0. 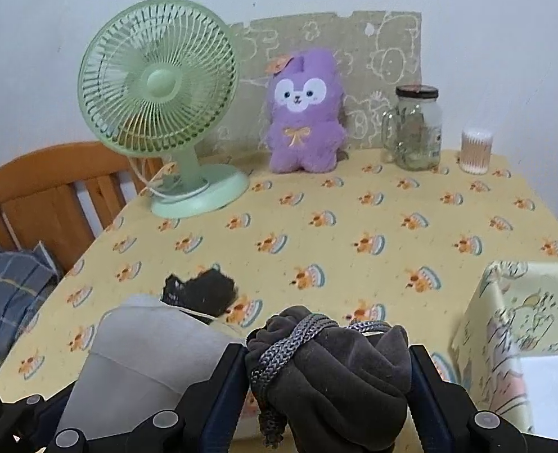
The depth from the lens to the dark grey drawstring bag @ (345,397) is 8.5 cm.
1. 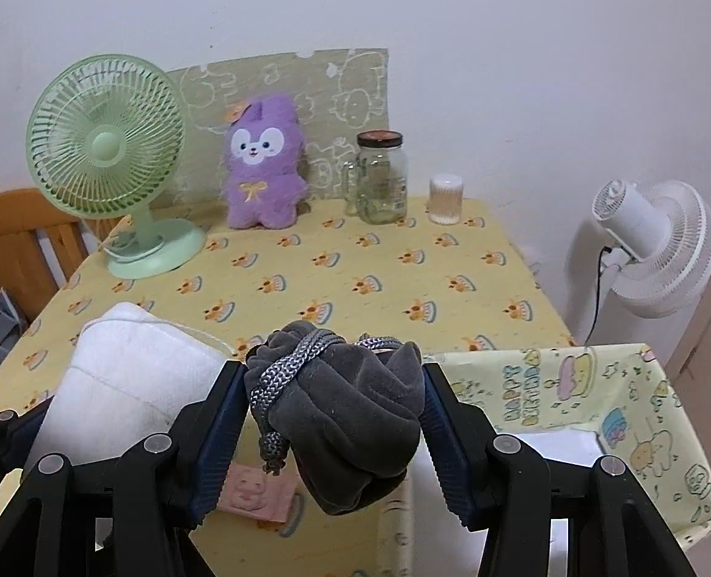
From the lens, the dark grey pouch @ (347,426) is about 9.2 cm away.
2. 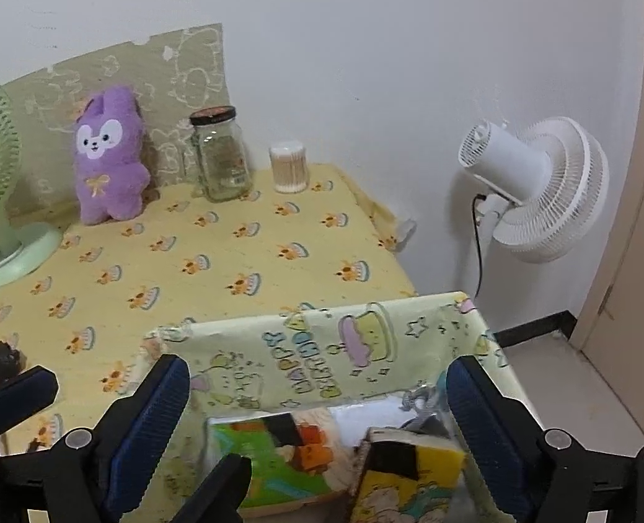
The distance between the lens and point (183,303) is 37.8 cm.
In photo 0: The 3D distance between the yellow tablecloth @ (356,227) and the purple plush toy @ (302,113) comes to 23.8 cm.
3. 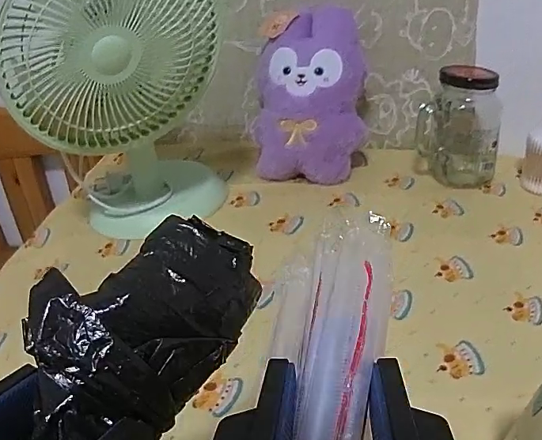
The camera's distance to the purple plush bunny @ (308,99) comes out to 55.8 cm.
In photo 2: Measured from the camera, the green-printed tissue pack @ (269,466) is 17.6 cm away.
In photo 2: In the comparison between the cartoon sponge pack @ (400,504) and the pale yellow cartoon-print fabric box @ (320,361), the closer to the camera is the cartoon sponge pack.
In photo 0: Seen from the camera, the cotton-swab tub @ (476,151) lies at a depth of 50.5 cm.
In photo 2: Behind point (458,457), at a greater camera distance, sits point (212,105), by 44.4 cm.
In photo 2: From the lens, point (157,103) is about 57.3 cm away.
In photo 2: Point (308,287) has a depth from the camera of 39.0 cm.
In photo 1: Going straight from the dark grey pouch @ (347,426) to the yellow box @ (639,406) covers 24.1 cm.
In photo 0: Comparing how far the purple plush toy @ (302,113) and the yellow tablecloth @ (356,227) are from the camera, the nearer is the yellow tablecloth.
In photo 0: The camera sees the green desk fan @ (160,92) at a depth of 38.6 cm.
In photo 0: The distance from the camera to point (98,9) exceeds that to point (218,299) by 25.2 cm.
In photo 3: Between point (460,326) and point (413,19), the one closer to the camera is point (460,326).
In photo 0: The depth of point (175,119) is 41.9 cm.
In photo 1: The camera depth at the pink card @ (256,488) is 23.7 cm.
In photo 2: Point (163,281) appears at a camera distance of 41.4 cm.
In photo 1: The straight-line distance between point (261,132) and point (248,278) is 24.4 cm.
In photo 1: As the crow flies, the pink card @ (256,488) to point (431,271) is 33.4 cm.
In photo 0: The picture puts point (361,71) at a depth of 58.9 cm.
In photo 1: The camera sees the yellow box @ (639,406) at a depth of 20.4 cm.
